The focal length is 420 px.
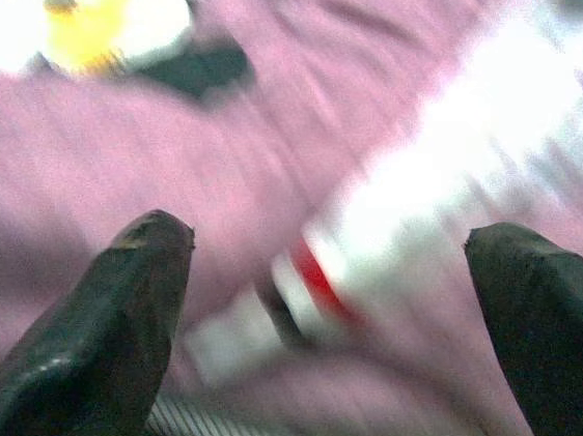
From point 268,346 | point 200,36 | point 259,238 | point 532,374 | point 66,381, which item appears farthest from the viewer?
point 200,36

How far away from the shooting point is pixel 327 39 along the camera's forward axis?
10.40 inches

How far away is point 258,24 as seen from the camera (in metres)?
0.274

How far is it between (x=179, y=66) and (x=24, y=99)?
0.087 m

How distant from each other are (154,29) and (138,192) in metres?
0.176

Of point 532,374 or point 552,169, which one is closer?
point 532,374

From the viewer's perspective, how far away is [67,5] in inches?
11.85

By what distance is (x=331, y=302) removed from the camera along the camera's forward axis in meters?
0.143

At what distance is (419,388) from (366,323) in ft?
0.118

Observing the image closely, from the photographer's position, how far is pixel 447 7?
294mm

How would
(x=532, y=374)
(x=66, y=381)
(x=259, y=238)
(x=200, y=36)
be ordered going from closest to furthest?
(x=66, y=381)
(x=532, y=374)
(x=259, y=238)
(x=200, y=36)

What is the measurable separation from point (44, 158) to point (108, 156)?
2.4 centimetres

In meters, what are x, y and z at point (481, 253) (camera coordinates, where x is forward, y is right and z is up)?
(0.096, 0.044, -0.008)

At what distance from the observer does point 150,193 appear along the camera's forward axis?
0.148m

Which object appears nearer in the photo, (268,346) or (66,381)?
(66,381)

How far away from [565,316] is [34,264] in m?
0.164

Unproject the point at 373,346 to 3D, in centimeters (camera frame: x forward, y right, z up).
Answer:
(15.6, 3.1, -4.8)

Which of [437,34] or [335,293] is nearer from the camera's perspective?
[335,293]

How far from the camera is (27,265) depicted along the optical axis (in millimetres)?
157

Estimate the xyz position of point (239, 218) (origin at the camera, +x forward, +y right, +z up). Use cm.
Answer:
(13.9, -1.7, 0.0)

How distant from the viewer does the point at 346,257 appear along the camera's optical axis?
133 mm

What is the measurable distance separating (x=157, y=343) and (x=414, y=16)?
28.7 cm

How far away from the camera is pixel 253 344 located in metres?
0.157
